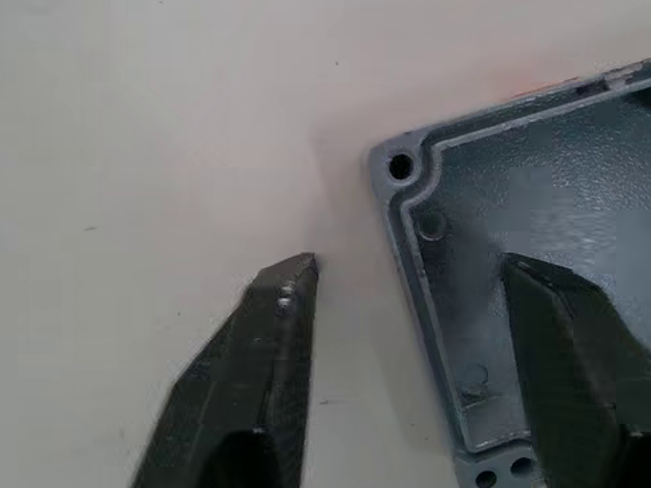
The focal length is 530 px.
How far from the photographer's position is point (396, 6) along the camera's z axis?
9.2cm

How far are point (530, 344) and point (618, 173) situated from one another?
0.042 metres

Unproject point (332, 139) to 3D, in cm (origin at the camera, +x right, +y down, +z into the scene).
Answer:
(0.1, -1.9, 9.8)

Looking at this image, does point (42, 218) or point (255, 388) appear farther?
point (42, 218)

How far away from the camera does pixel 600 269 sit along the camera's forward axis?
10.1 centimetres

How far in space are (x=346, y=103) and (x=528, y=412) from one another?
0.202 ft

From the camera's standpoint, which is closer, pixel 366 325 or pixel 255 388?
pixel 255 388

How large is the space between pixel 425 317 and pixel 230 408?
41 mm

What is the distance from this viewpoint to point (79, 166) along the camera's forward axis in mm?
96

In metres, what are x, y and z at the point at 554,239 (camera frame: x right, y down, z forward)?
(0.045, -0.001, 0.100)

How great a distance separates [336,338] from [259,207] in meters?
0.029

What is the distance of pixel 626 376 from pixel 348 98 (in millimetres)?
64

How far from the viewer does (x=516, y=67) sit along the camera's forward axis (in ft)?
0.308

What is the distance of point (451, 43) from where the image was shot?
0.093 meters

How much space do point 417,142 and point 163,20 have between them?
1.91 inches

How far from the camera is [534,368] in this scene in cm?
7.9

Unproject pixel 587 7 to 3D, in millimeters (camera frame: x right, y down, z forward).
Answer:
(48, -44, 92)

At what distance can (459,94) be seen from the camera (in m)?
0.095

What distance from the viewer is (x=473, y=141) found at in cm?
9.4

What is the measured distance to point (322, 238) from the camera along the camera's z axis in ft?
0.327

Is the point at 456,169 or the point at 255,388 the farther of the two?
the point at 456,169
